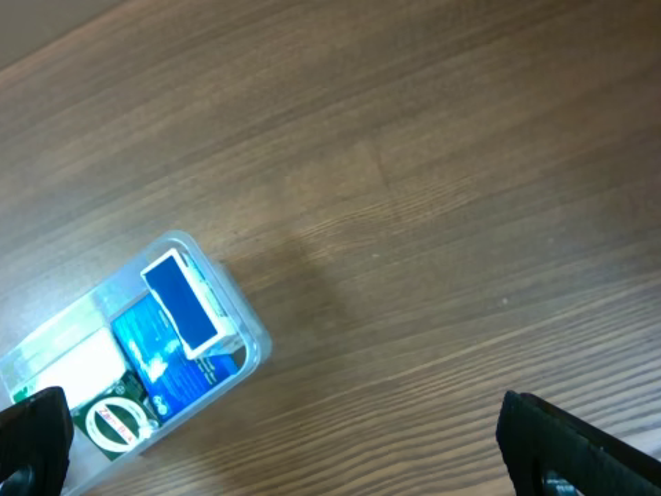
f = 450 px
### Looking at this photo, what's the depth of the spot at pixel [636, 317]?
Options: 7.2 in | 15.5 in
15.5 in

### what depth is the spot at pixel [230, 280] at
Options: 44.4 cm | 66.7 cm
44.4 cm

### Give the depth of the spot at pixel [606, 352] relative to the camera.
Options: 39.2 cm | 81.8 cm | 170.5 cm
39.2 cm

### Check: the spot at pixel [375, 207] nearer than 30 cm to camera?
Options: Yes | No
No

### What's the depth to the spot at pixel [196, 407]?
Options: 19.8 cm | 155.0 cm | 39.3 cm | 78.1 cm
39.3 cm

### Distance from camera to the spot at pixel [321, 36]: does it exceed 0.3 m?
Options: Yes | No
Yes

